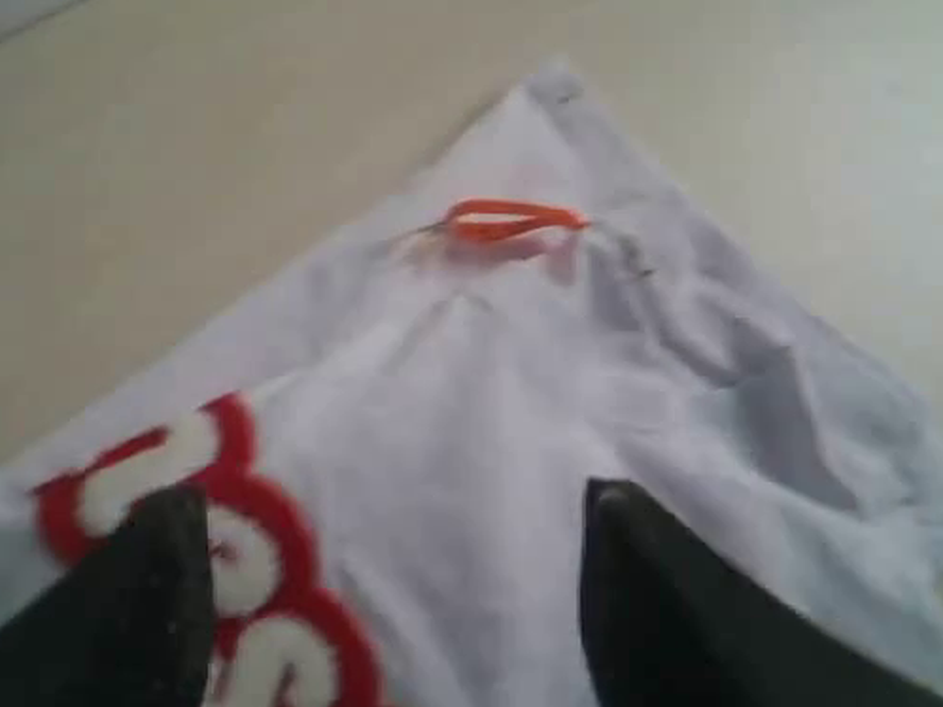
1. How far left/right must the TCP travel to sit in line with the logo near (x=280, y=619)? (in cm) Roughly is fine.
3 to the left
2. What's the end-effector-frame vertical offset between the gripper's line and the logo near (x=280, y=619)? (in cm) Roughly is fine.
12 down
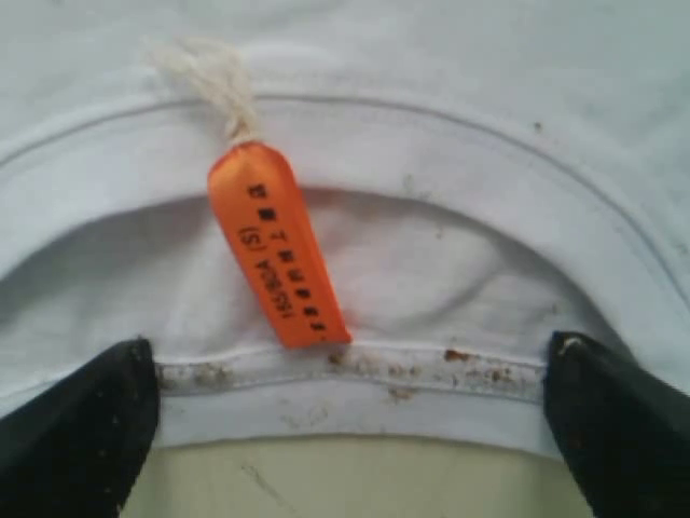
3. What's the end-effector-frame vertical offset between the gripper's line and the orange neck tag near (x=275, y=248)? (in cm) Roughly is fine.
4 up
